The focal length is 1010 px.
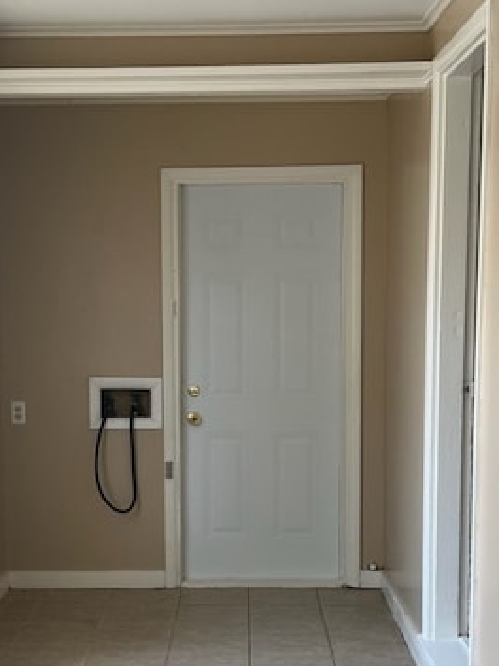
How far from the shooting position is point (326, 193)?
4.90m

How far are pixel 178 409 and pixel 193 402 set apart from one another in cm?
9

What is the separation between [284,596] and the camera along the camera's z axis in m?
4.81

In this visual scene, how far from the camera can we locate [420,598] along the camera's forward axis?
4013 mm

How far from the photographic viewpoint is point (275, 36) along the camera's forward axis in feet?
13.5

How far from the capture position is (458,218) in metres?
3.75

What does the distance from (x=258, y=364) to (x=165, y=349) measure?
46cm

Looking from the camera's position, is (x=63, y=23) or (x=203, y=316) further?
(x=203, y=316)

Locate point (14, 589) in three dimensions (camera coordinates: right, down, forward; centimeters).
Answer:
(-117, 127, 487)

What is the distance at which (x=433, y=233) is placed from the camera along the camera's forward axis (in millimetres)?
3808

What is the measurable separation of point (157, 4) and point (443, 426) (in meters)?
1.86

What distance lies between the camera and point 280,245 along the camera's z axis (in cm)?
491

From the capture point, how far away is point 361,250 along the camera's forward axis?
4872mm

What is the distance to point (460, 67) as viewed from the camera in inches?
140

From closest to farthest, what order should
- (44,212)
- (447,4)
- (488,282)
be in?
(488,282), (447,4), (44,212)

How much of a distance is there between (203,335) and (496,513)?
7.62 ft

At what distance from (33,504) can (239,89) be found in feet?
7.45

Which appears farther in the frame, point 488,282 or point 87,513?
point 87,513

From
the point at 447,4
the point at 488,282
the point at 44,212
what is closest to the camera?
the point at 488,282

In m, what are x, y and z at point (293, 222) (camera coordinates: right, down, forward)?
(0.21, -0.52, 4.90)

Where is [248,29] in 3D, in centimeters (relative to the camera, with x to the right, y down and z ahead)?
(-1, -119, 410)

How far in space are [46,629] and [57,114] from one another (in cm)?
238

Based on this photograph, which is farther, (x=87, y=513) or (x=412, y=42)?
(x=87, y=513)
